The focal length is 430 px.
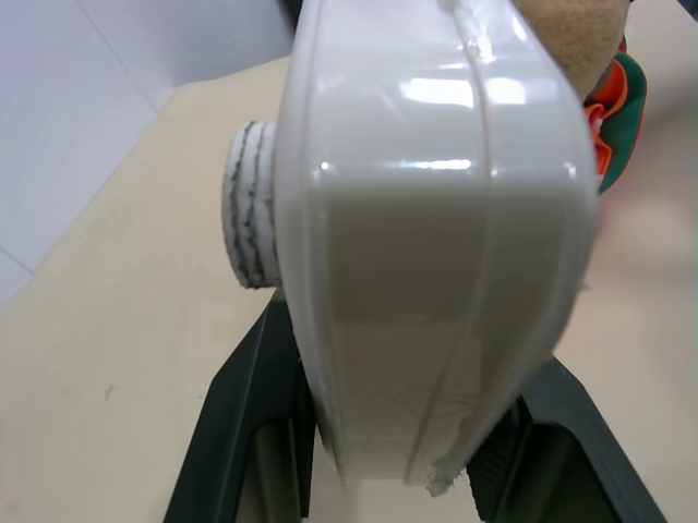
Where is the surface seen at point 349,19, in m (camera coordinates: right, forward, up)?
(0.000, 0.061, 0.035)

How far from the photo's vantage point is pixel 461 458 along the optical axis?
0.233ft

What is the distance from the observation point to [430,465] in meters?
0.07

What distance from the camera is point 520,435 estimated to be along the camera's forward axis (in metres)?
0.06

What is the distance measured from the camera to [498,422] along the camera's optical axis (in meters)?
0.06

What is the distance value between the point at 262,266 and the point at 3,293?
51.9 centimetres

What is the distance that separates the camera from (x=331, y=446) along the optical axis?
0.246 ft

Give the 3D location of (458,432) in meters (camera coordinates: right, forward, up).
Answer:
(0.017, 0.065, -0.026)

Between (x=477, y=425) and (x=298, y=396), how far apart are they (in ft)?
0.09

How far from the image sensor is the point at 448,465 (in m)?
0.07

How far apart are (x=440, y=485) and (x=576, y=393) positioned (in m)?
0.03

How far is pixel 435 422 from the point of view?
6.4 cm

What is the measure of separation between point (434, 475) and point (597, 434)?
0.095 ft

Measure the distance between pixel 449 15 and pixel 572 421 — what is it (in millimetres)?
61

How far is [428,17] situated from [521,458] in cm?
6.5

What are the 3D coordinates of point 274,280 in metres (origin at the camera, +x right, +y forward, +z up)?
(-0.010, 0.060, -0.002)

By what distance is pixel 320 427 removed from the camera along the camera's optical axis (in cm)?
7.3

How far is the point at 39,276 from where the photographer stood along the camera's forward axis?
0.48 metres
